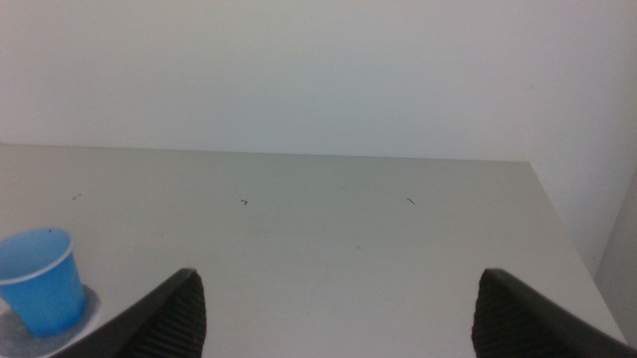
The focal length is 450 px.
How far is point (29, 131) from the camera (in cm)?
69.5
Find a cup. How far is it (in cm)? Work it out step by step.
Pixel: (40, 280)
Edge pixels: (27, 232), (52, 335)
Apparent size = sqrt((52 - 27)^2 + (335 - 232)^2) = 106 px
Physical size: about 9.1 cm
Depth = focal length * physical size / apparent size = 450 * 9.1 / 106 = 38.6 cm
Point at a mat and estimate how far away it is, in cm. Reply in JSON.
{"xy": [89, 302], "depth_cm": 41.2}
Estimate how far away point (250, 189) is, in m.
0.571
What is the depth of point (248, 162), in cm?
63.2
